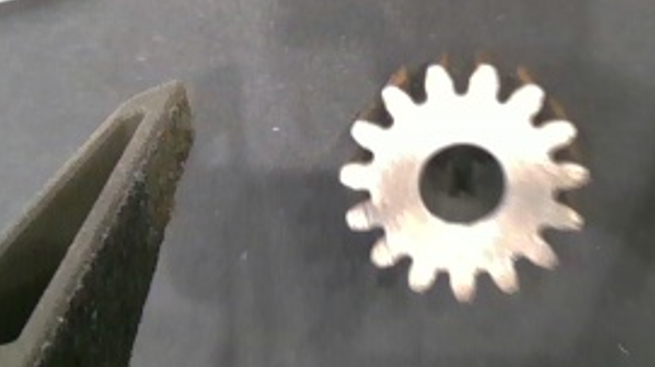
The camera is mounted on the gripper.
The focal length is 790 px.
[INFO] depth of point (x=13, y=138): 7 in
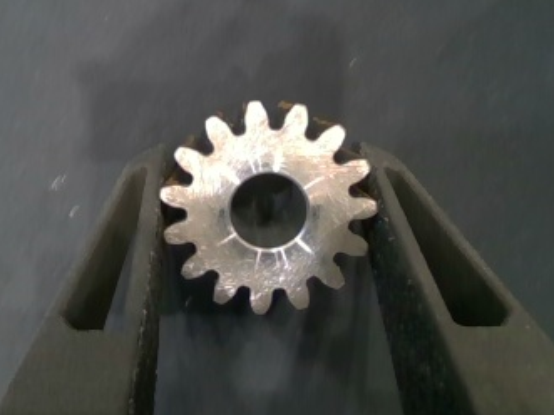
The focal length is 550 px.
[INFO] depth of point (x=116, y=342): 3 in
